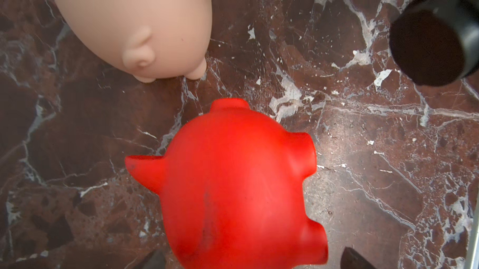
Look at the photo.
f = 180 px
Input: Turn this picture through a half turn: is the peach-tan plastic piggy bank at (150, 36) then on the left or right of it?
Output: right
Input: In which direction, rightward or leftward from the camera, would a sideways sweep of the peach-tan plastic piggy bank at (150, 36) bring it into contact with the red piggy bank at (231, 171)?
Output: rightward
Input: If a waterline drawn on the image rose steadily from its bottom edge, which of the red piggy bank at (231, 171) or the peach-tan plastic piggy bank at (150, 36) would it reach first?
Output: the red piggy bank
